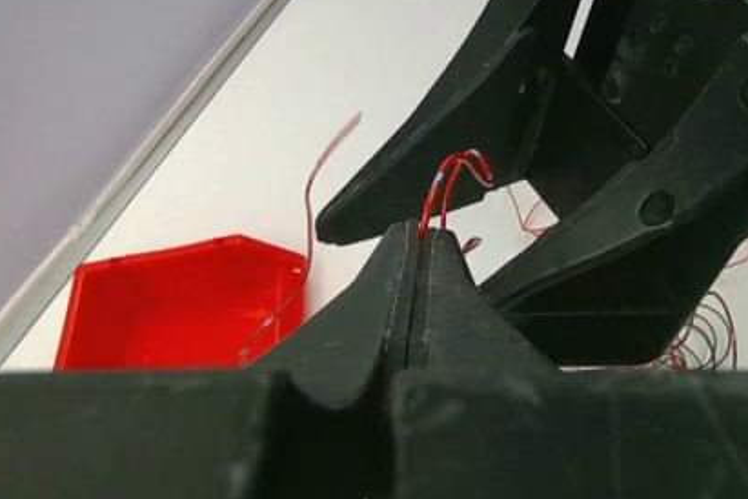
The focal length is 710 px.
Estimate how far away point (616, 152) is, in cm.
20.6
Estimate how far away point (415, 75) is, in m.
0.745
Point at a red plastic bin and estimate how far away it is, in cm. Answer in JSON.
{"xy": [184, 306], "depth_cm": 61.6}
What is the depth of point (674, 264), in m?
0.178
